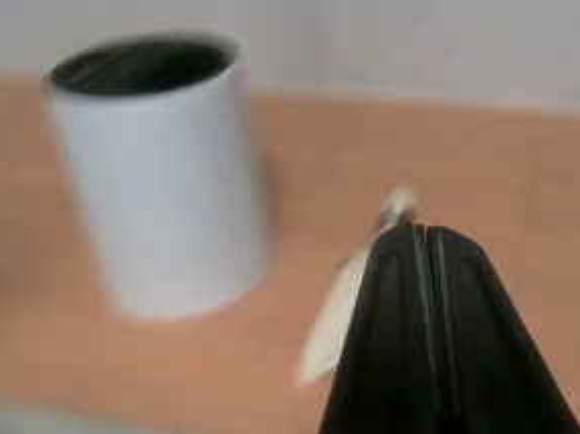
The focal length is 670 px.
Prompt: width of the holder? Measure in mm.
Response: 135

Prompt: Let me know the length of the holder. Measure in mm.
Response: 227

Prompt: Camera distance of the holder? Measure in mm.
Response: 457

